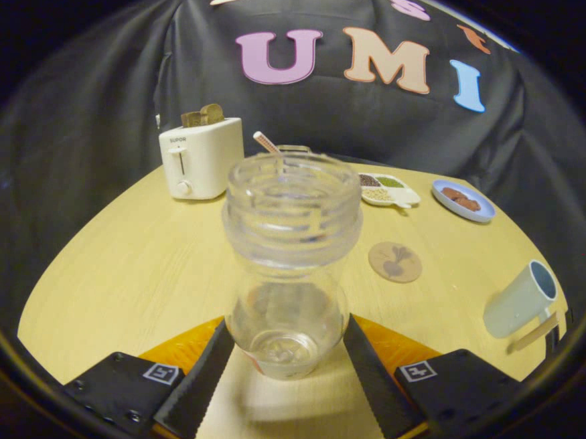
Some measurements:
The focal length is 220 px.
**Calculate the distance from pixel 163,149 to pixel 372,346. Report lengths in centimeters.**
44.3

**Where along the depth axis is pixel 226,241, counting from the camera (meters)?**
0.311

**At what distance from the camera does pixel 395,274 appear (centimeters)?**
27.0

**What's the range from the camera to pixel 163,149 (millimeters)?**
342

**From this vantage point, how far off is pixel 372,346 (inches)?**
3.7

